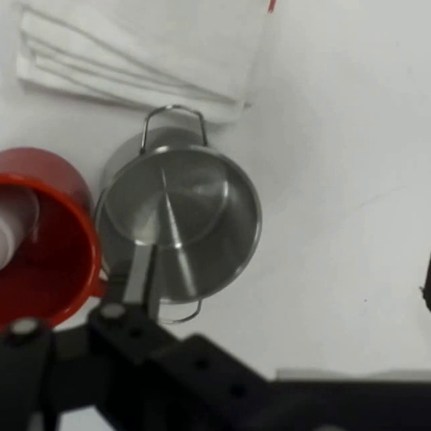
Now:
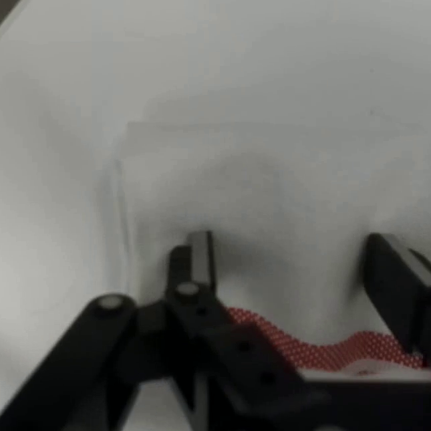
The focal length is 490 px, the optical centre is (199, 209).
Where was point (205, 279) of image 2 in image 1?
on the gripper
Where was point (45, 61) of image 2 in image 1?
out of view
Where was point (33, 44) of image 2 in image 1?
out of view
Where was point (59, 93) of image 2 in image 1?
out of view
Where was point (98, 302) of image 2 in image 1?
on the gripper
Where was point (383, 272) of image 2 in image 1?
on the gripper
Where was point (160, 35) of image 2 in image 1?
out of view
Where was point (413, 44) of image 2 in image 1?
out of view
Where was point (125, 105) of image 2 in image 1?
out of view
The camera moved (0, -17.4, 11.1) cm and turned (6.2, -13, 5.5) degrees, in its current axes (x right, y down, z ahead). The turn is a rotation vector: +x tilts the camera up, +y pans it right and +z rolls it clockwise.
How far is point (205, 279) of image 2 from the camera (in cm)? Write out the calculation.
In image 1: it moves with the camera, so can't triangulate
Estimated depth ≈ 13.1 cm
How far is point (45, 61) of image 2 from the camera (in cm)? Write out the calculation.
In image 1: out of view, so can't triangulate
Estimated depth ≈ 16.5 cm
